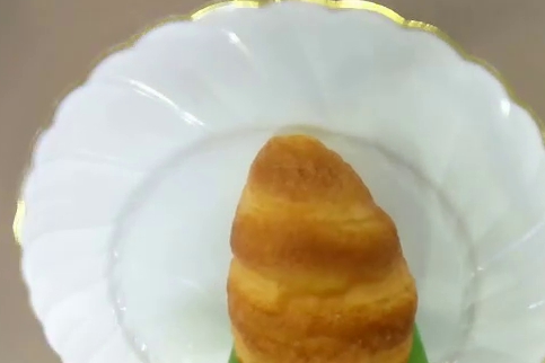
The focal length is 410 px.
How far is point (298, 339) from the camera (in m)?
0.100
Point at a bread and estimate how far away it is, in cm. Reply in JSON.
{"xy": [322, 289], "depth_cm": 10.0}
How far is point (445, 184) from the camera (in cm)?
12.1
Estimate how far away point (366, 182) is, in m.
0.124
